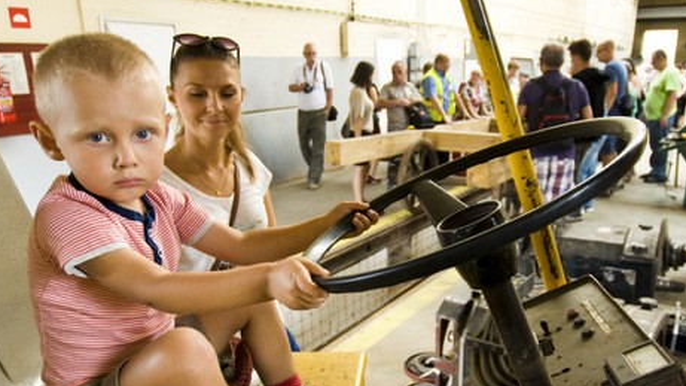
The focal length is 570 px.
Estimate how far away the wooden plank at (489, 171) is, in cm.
403.5
